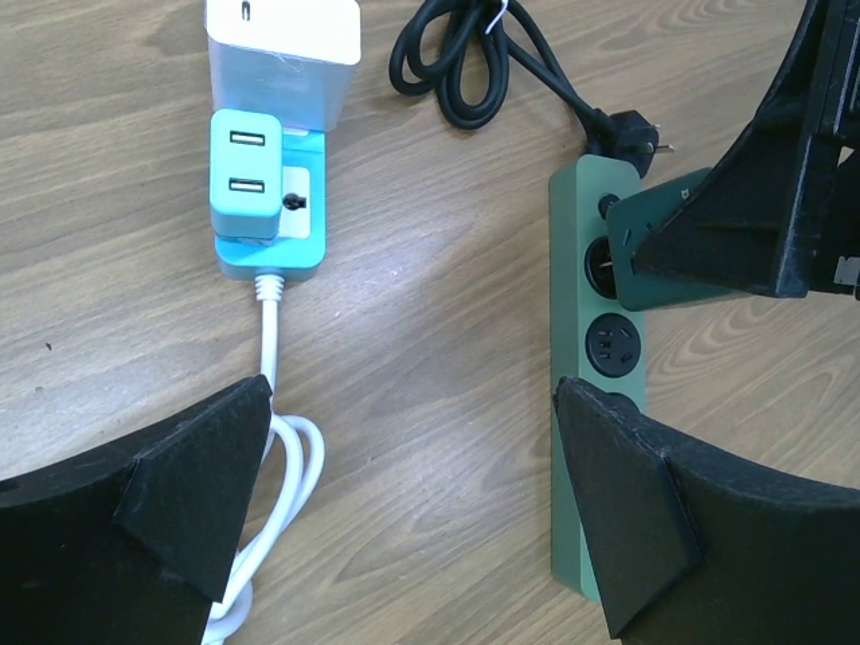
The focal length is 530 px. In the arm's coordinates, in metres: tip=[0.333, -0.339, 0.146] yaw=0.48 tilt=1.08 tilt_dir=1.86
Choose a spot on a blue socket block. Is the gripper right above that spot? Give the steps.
Blue socket block: at (298, 250)
Spot straight below the gripper: (339, 400)
Gap right in the picture ≈ -0.026 m
Gap up in the picture ≈ 0.067 m
Picture right, in the arm's axes = (cos(yaw), sin(yaw)) = (cos(0.48), sin(0.48)) = (0.887, 0.462)
Picture up, in the arm's axes = (-sin(yaw), cos(yaw)) = (-0.462, 0.887)
Move = gap right × picture right + gap up × picture up = -0.026 × (0.887, 0.462) + 0.067 × (-0.462, 0.887) = (-0.054, 0.047) m
New position = tip + move = (0.333, -0.339) + (-0.054, 0.047) = (0.279, -0.292) m
Length of the move = √((-0.054)² + 0.047²) = 0.072 m
Lined up (within 0.02 m)? 0.072 ≥ 0.02, so no
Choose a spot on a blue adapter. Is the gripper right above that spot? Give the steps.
Blue adapter: at (269, 249)
Spot straight below the gripper: (339, 400)
Gap right in the picture ≈ -0.039 m
Gap up in the picture ≈ 0.066 m
Picture right, in the arm's axes = (cos(yaw), sin(yaw)) = (cos(0.48), sin(0.48)) = (0.887, 0.462)
Picture up, in the arm's axes = (-sin(yaw), cos(yaw)) = (-0.462, 0.887)
Move = gap right × picture right + gap up × picture up = -0.039 × (0.887, 0.462) + 0.066 × (-0.462, 0.887) = (-0.065, 0.041) m
New position = tip + move = (0.333, -0.339) + (-0.065, 0.041) = (0.268, -0.298) m
Length of the move = √((-0.065)² + 0.041²) = 0.077 m
Lined up (within 0.02 m)? 0.077 ≥ 0.02, so no
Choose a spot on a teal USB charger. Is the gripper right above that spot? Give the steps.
Teal USB charger: at (245, 172)
Spot straight below the gripper: (339, 400)
Gap right in the picture ≈ -0.050 m
Gap up in the picture ≈ 0.080 m
Picture right, in the arm's axes = (cos(yaw), sin(yaw)) = (cos(0.48), sin(0.48)) = (0.887, 0.462)
Picture up, in the arm's axes = (-sin(yaw), cos(yaw)) = (-0.462, 0.887)
Move = gap right × picture right + gap up × picture up = -0.050 × (0.887, 0.462) + 0.080 × (-0.462, 0.887) = (-0.081, 0.048) m
New position = tip + move = (0.333, -0.339) + (-0.081, 0.048) = (0.252, -0.291) m
Length of the move = √((-0.081)² + 0.048²) = 0.094 m
Lined up (within 0.02 m)? 0.094 ≥ 0.02, so no
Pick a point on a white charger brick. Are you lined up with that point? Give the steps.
White charger brick: at (282, 54)
Spot straight below the gripper: (339, 400)
Gap right in the picture ≈ -0.039 m
Gap up in the picture ≈ 0.123 m
Picture right, in the arm's axes = (cos(yaw), sin(yaw)) = (cos(0.48), sin(0.48)) = (0.887, 0.462)
Picture up, in the arm's axes = (-sin(yaw), cos(yaw)) = (-0.462, 0.887)
Move = gap right × picture right + gap up × picture up = -0.039 × (0.887, 0.462) + 0.123 × (-0.462, 0.887) = (-0.091, 0.091) m
New position = tip + move = (0.333, -0.339) + (-0.091, 0.091) = (0.242, -0.248) m
Length of the move = √((-0.091)² + 0.091²) = 0.129 m
Lined up (within 0.02 m)? 0.129 ≥ 0.02, so no
